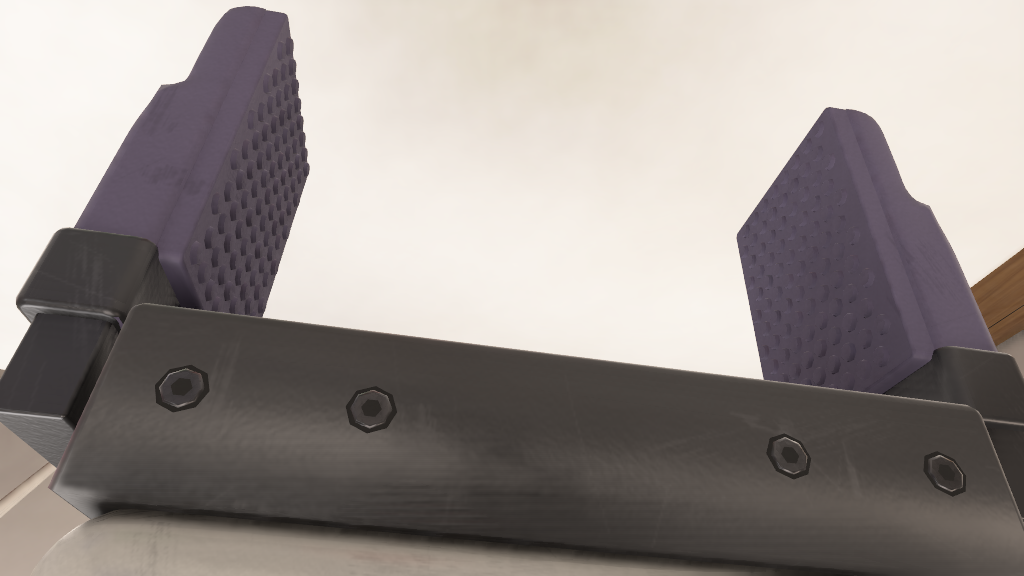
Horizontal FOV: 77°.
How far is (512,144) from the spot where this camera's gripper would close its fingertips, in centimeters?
24.1

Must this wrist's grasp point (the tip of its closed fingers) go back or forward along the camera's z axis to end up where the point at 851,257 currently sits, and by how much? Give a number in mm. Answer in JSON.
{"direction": "back", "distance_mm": 25}

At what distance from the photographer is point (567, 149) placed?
1.198 ft

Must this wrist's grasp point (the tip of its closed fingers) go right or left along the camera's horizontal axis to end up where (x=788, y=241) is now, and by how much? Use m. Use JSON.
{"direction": "right", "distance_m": 0.046}

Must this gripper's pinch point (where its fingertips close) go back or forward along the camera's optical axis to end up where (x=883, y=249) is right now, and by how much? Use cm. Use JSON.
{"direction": "back", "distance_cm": 3.0}

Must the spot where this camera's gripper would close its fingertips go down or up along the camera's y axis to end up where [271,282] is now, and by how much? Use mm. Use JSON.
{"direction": "down", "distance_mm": 28}

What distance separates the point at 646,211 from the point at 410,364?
35.7 cm

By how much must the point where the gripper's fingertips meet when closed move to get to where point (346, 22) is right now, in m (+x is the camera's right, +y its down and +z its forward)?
(-0.084, -0.095, 0.175)

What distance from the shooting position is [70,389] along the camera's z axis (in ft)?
0.220

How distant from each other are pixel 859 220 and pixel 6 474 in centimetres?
186.1

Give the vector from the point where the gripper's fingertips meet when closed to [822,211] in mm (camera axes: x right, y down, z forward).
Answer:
(47, 16, -15)

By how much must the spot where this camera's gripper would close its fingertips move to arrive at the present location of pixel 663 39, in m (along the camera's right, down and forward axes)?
(0.064, -0.088, 0.178)

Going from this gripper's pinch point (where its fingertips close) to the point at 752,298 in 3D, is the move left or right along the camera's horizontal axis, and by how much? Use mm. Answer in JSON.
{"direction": "right", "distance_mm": 43}

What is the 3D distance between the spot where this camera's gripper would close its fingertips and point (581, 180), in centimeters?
26.2

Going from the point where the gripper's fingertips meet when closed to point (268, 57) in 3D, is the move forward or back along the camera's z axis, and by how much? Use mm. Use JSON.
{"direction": "back", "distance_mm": 27}

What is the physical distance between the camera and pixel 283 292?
49.3 centimetres

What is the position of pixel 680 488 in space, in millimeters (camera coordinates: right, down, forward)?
(17, 20, 64)

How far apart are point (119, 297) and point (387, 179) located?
1.067 ft

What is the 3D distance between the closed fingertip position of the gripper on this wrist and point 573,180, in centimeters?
26.2

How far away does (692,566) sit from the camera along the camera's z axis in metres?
0.062
